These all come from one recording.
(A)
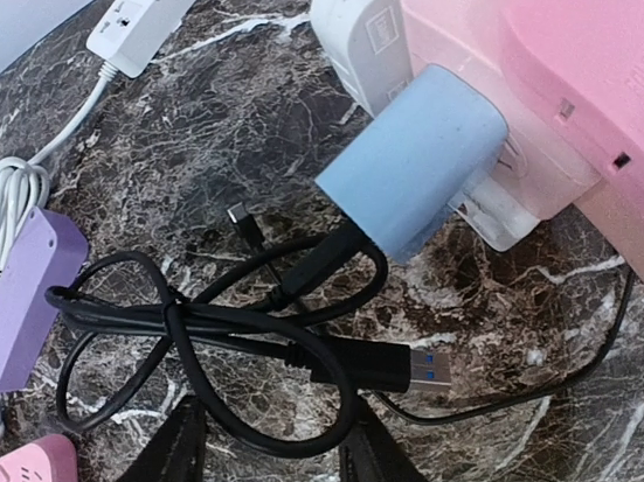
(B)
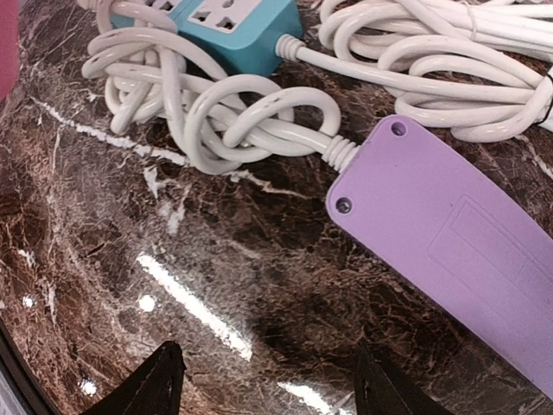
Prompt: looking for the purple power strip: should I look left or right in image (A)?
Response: Left.

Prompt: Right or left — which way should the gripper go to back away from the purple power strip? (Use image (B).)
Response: Left.

